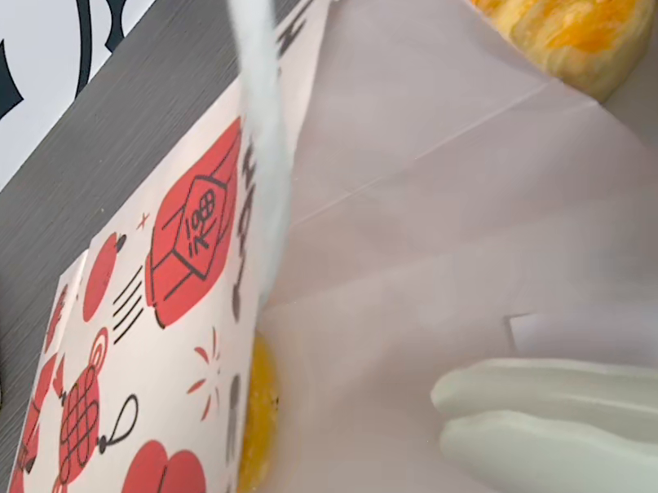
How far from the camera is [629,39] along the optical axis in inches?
11.38

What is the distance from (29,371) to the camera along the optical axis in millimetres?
420

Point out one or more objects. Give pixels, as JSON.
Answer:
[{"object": "paper bag", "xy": [457, 250]}]

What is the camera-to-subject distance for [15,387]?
419 mm

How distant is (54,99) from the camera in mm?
568

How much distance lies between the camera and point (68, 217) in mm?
479

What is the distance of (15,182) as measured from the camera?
1.774ft

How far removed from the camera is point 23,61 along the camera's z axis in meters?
0.53
